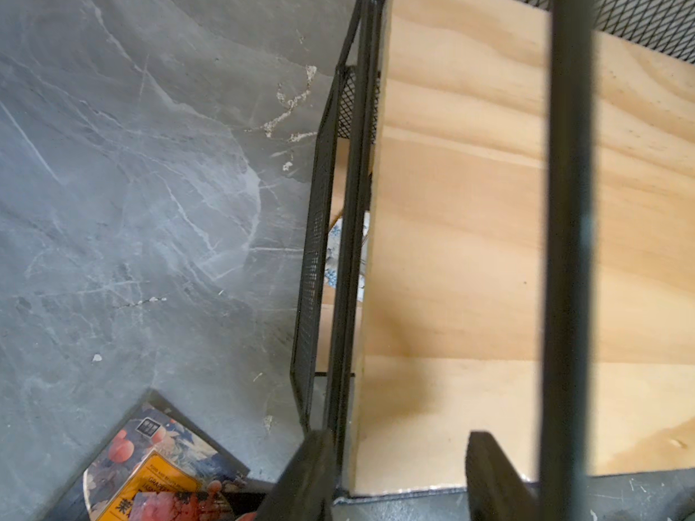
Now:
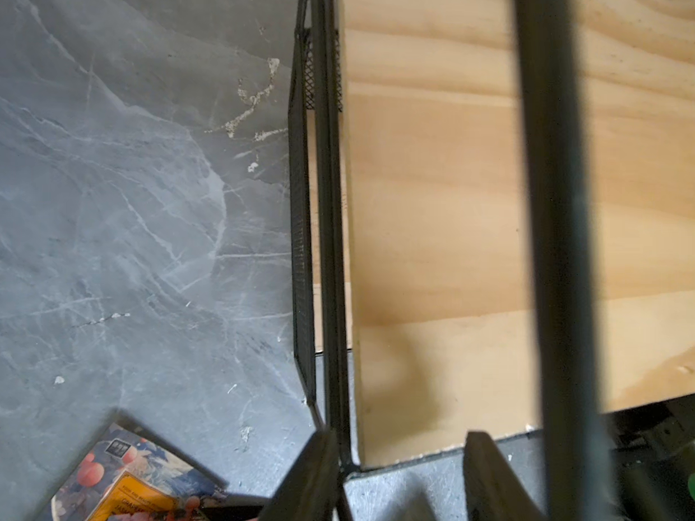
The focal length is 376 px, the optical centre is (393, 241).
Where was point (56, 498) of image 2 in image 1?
[88, 472]
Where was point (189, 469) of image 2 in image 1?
[213, 453]
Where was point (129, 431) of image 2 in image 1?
[160, 411]
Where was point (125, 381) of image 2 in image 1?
[158, 363]
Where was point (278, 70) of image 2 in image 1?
[315, 78]
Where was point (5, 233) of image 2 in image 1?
[58, 215]
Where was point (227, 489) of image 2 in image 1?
[248, 476]
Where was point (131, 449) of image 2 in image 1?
[161, 429]
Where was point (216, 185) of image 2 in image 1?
[252, 181]
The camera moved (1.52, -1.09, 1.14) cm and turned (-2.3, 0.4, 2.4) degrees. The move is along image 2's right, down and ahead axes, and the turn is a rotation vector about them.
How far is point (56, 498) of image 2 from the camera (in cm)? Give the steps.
Same point in image 1: (88, 472)
Lens distortion: small, but non-square pixels can throw off triangulation
Estimated depth ≈ 21.1 cm
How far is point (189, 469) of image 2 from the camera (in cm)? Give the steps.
Same point in image 1: (213, 453)
Lens distortion: small, but non-square pixels can throw off triangulation
Estimated depth ≈ 23.4 cm
